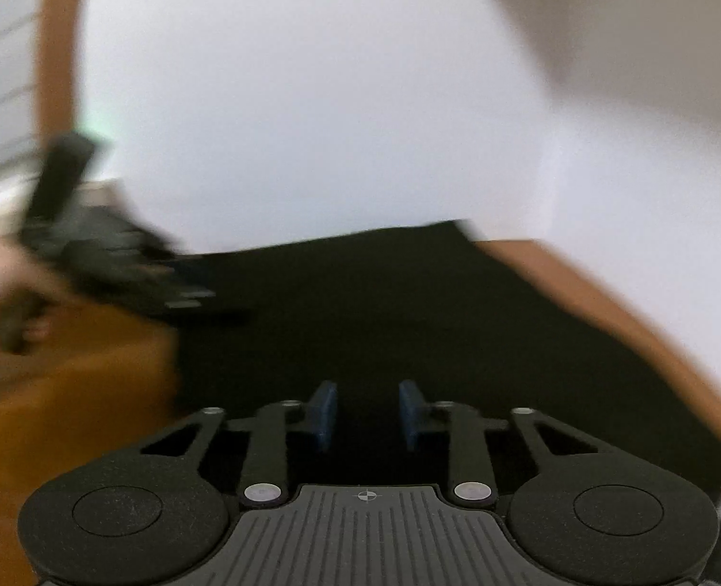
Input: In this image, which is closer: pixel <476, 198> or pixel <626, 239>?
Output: Pixel <626, 239>.
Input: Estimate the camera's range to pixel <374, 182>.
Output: 39.5 cm.
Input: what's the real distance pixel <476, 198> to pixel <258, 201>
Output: 26.8 cm.
